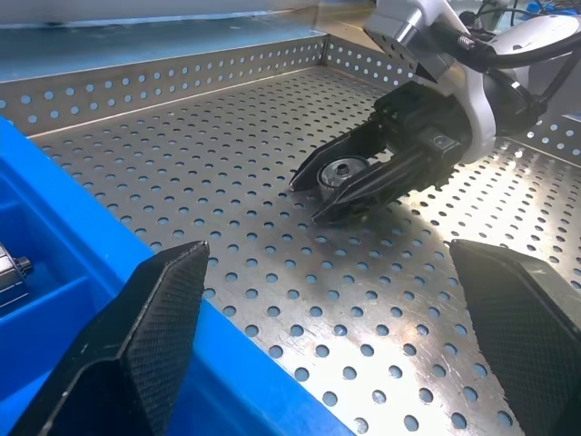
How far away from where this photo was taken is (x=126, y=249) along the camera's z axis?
0.114 metres

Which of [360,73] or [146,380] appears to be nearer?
[146,380]

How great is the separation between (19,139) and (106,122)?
0.481 ft

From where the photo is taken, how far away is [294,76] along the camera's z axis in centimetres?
44.8

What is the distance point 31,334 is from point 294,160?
217 millimetres

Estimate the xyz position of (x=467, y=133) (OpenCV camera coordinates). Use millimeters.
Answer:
(106, -53, 208)

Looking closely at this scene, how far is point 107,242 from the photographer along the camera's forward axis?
4.56 inches

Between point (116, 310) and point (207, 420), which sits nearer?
point (116, 310)

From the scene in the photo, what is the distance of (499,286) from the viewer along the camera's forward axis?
0.080 m

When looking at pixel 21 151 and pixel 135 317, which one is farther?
pixel 21 151

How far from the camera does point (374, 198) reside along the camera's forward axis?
0.214 m

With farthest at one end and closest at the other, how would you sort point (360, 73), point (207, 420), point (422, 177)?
point (360, 73)
point (422, 177)
point (207, 420)

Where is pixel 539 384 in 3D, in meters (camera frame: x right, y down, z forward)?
(0.048, 0.031, 0.066)

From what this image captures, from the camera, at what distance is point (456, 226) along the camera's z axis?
251 mm

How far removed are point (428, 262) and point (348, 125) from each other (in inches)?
7.45

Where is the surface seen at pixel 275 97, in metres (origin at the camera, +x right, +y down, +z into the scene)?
(-0.016, -0.136, 0.387)

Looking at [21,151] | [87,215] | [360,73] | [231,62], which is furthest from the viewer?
[360,73]

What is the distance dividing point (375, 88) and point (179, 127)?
0.268 metres

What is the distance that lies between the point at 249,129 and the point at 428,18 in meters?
0.183

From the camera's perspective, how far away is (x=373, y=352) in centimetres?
16.5

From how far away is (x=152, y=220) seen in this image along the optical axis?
21.6cm

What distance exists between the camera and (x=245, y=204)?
23.8cm

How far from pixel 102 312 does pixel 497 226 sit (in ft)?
0.891
